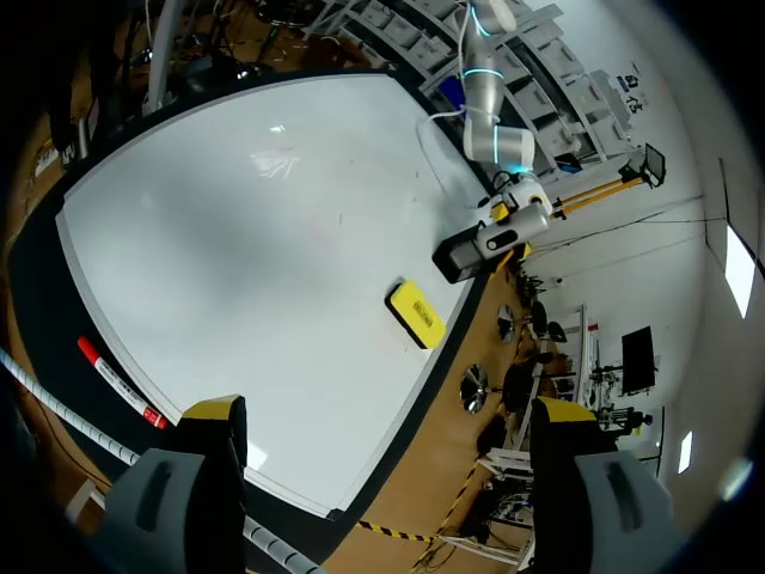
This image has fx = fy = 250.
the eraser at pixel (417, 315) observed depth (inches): 14.8
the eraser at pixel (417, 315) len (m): 0.117
